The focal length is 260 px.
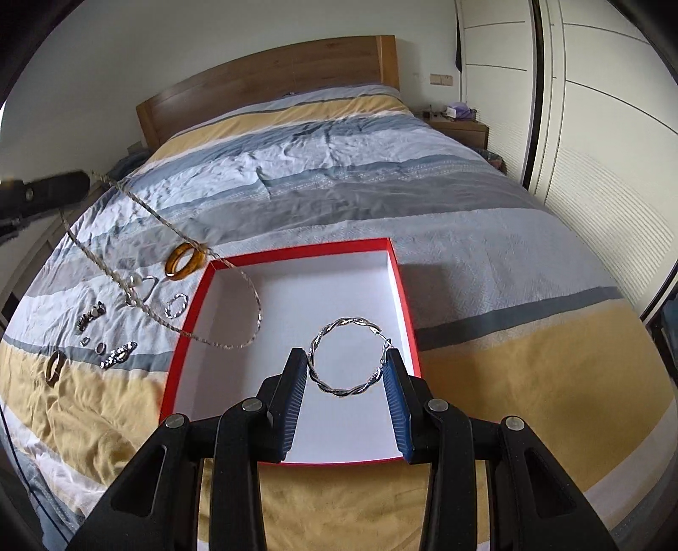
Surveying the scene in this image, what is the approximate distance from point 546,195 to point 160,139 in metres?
2.462

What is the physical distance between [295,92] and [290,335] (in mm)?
1677

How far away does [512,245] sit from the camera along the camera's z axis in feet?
0.942

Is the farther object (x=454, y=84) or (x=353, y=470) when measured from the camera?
(x=454, y=84)

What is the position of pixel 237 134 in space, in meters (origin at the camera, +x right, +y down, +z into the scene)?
(-0.529, -0.756, 1.041)

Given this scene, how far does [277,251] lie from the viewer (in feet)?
0.881

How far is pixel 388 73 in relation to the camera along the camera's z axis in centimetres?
122.0

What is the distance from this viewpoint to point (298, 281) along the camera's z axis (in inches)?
11.21

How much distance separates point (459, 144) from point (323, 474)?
0.790 metres

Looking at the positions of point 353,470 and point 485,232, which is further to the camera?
point 485,232

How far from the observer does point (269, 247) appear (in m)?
0.332

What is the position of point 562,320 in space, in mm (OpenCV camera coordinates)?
(228, 33, 202)

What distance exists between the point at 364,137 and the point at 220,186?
18.22 inches

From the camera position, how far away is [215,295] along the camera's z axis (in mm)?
268

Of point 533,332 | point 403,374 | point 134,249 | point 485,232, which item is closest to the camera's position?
point 403,374

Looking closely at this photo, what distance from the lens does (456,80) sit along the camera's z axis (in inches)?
50.67

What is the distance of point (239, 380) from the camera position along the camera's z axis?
214mm

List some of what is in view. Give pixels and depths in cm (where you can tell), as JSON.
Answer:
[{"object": "bedspread", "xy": [339, 170], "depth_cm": 51.4}, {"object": "thin chain", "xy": [170, 229]}, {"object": "twisted silver bangle", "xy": [345, 358]}, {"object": "red box", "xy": [396, 293]}]
